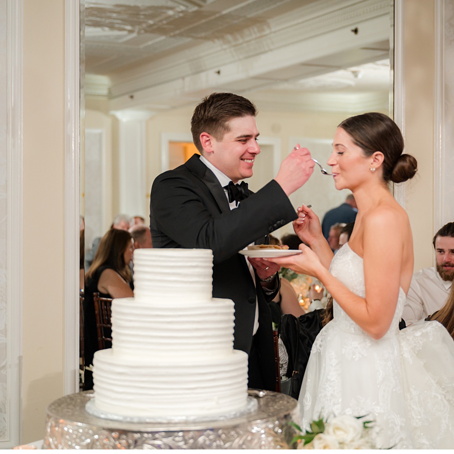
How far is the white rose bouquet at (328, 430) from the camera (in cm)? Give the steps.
Edges: (291, 424), (374, 424)
Physical size ≈ 18.3 cm
Apparent size = 374 - 291 = 83 px
Focal length ≈ 640 px
Depth = focal length · physical size / apparent size = 640 · 18.3 / 83 = 141.1 cm
